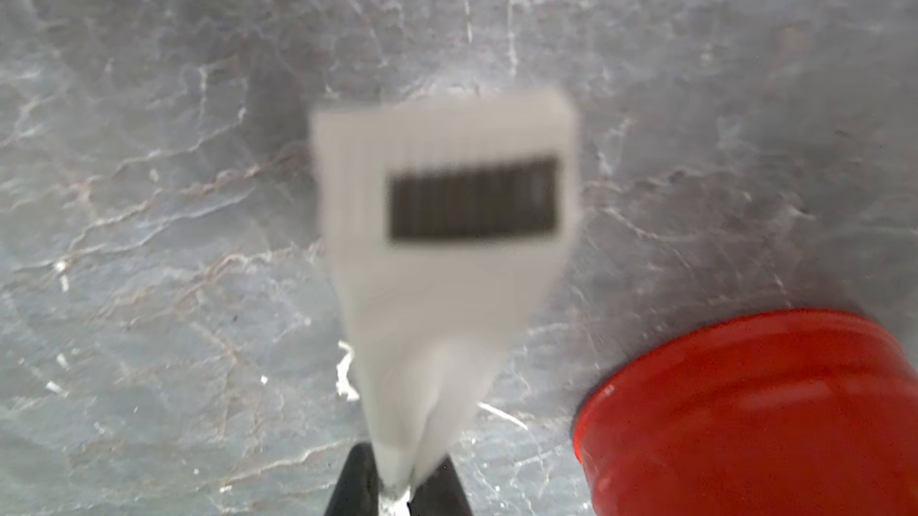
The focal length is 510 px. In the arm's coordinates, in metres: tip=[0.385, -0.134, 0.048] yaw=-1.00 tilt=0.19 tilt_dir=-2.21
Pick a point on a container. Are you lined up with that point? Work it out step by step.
Container: at (813, 485)
Spot straight below the gripper: (386, 321)
Offset right in the picture ≈ 0.083 m
Offset up in the picture ≈ -0.008 m
Picture right, in the arm's axes = (cos(yaw), sin(yaw)) = (cos(-1.00), sin(-1.00)) = (0.540, -0.841)
Picture up, in the arm's axes = (-sin(yaw), cos(yaw)) = (0.841, 0.540)
Move = offset right × picture right + offset up × picture up = 0.083 × (0.540, -0.841) + (-0.008) × (0.841, 0.540) = (0.038, -0.074) m
Target = tip + move = (0.385, -0.134) + (0.038, -0.074) = (0.423, -0.208) m
Length of the move = √(0.038² + (-0.074)²) = 0.083 m
Lined up (within 0.02 m)? 0.083 ≥ 0.02, so no
